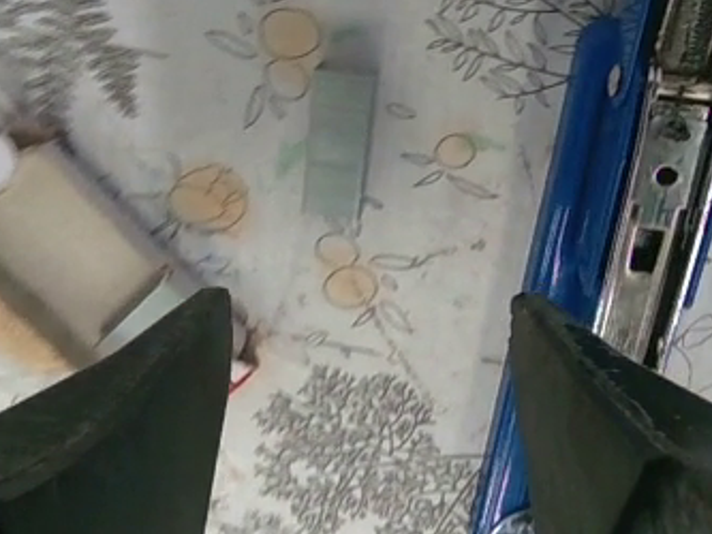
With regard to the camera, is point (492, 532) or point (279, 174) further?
point (492, 532)

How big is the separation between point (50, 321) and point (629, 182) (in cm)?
14.4

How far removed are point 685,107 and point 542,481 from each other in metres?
0.069

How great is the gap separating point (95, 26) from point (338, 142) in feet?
0.189

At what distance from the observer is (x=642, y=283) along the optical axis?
0.518 ft

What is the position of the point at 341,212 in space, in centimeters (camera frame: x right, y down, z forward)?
(-0.3, -1.3, 19.0)

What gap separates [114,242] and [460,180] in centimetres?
8.2

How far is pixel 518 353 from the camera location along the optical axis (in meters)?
0.143

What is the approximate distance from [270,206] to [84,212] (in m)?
0.043

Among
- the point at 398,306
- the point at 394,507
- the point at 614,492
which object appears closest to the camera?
the point at 614,492

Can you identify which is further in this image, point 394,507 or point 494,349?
point 394,507

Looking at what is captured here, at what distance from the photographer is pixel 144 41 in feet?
0.581

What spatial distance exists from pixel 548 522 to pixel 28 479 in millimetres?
76

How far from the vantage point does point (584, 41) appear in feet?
0.529

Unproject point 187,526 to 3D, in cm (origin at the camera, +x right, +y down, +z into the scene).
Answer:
(-2.4, 3.6, 12.1)

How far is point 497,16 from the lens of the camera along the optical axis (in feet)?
0.541

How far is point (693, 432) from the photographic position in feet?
0.278

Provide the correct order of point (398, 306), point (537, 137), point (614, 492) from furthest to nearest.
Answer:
point (398, 306) → point (537, 137) → point (614, 492)

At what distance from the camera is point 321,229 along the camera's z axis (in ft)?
0.633

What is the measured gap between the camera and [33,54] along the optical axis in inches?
7.16

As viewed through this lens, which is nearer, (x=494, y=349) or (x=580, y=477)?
(x=580, y=477)

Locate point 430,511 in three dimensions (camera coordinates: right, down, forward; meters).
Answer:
(0.020, 0.065, 0.229)

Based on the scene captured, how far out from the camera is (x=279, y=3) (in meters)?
0.169
